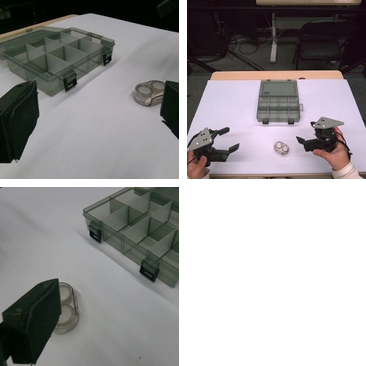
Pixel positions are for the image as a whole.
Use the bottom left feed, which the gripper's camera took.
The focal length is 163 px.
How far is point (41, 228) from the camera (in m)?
0.322
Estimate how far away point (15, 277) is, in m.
0.249
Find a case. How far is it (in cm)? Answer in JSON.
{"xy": [65, 306], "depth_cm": 19.7}
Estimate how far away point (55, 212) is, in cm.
35.5
